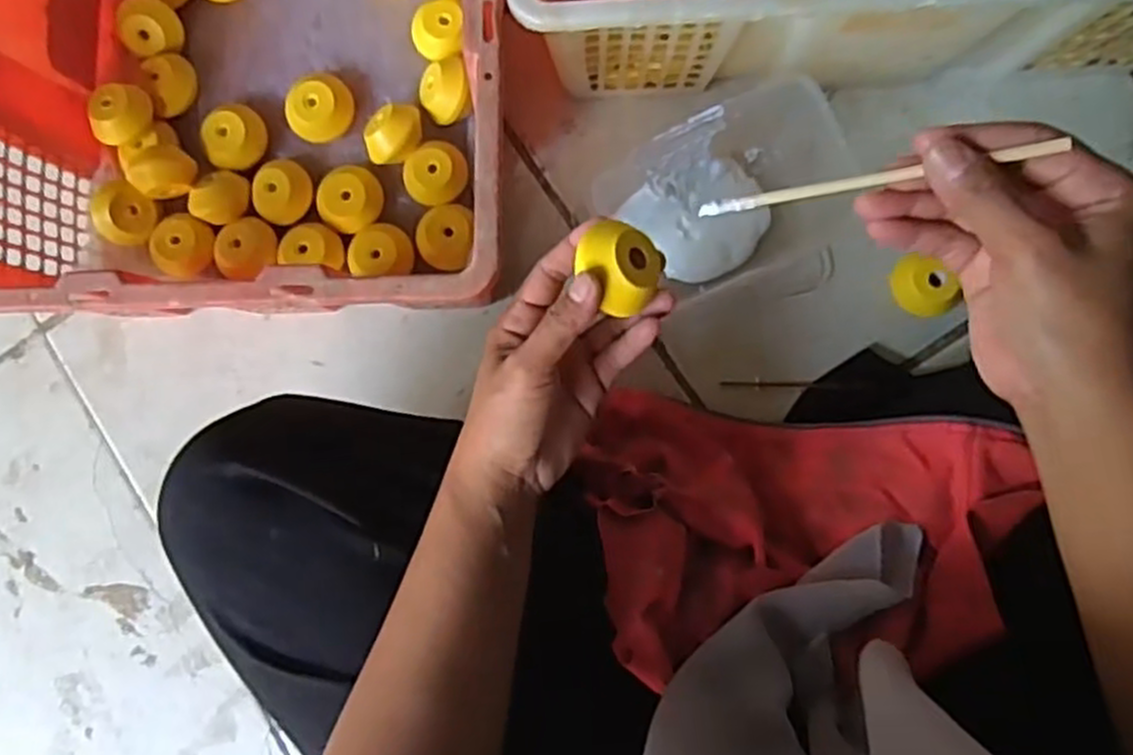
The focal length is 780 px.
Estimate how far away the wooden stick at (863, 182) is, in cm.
33.1
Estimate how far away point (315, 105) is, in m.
0.581
